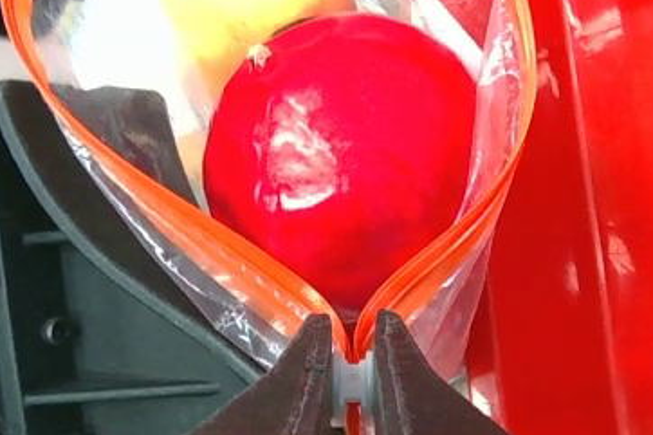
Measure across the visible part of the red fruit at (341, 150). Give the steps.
True span ≈ 6.2 cm
Endpoints: (264, 249), (429, 39)
Apparent span = √((429 - 264)² + (249 - 39)²) = 267 px
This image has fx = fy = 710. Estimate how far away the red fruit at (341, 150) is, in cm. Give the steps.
Distance from the camera = focal length · true span / apparent span = 710 · 6.2 / 267 = 16.5 cm
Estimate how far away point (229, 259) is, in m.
0.158
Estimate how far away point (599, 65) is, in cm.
28.2
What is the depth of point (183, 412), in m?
0.162
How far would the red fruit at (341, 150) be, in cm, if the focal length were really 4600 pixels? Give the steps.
Distance from the camera = focal length · true span / apparent span = 4600 · 6.2 / 267 = 106.8 cm
